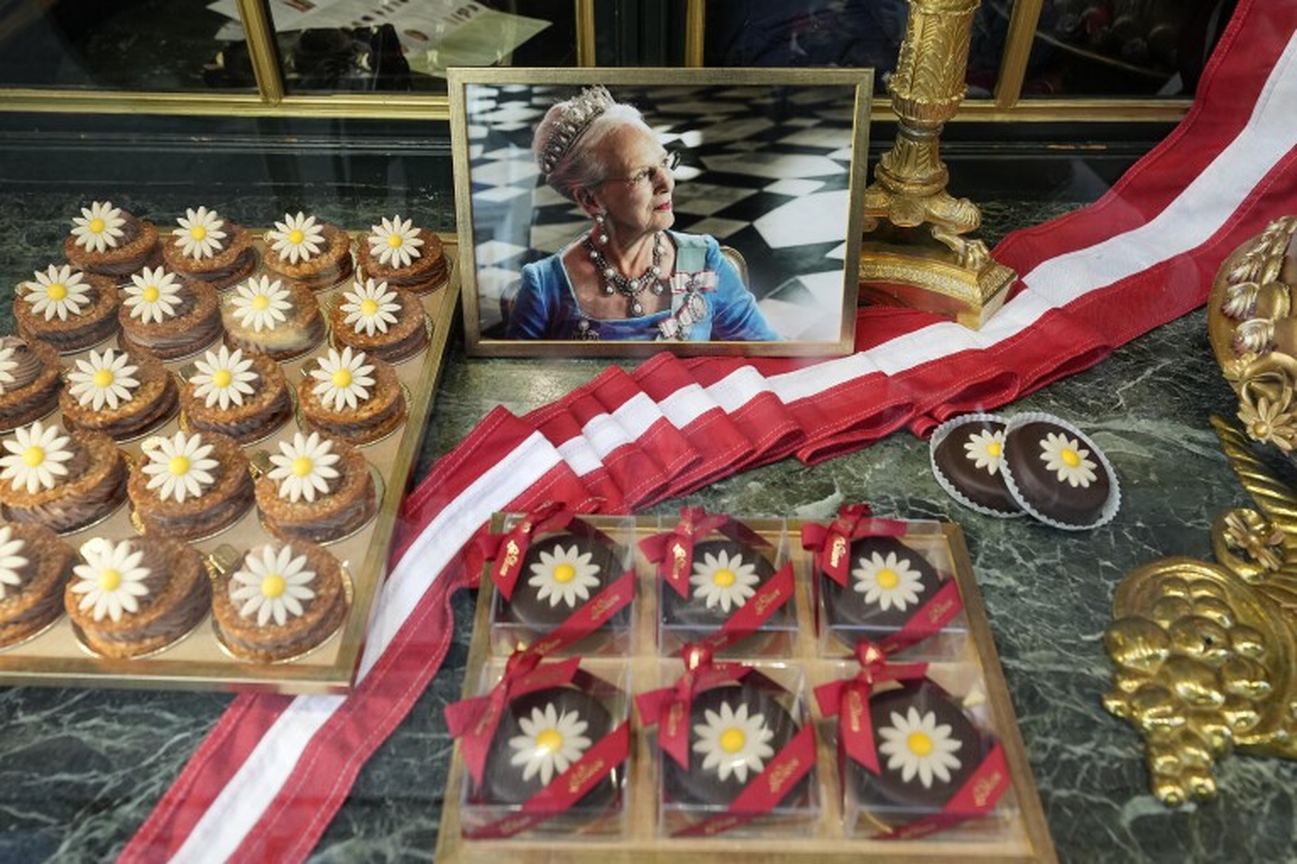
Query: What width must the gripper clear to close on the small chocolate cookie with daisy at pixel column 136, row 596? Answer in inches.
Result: ~2.5in.
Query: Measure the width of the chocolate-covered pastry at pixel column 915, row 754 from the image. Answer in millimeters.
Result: ~60mm.
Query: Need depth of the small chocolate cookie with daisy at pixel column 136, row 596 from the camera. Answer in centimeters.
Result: ~72.6cm.
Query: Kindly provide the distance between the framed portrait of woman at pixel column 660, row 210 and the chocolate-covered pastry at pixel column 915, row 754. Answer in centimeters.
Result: ~32.0cm.
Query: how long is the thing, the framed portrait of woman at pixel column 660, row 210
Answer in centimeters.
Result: ~21.0cm.
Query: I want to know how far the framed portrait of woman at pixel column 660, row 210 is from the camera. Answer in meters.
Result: ~0.860m.
